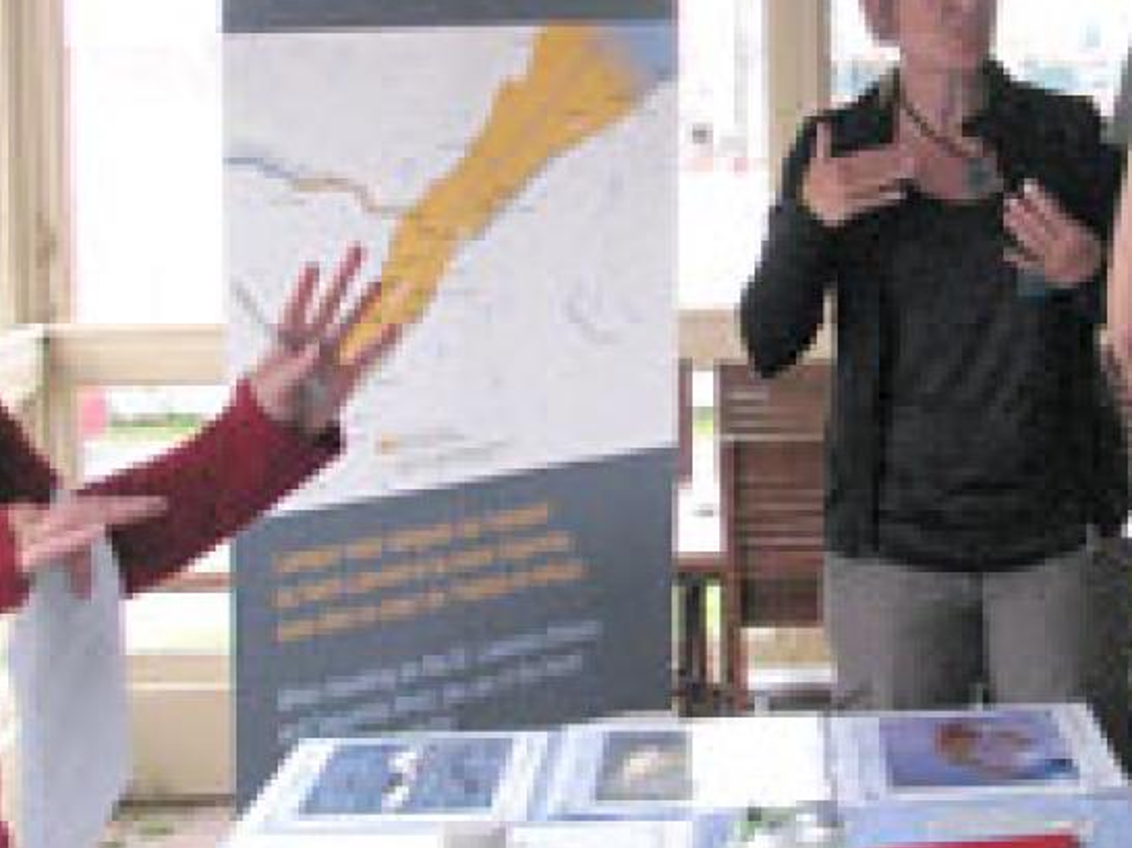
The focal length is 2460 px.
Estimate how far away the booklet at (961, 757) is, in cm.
244.5
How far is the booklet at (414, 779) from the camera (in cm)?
246.1
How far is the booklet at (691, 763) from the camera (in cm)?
248.4
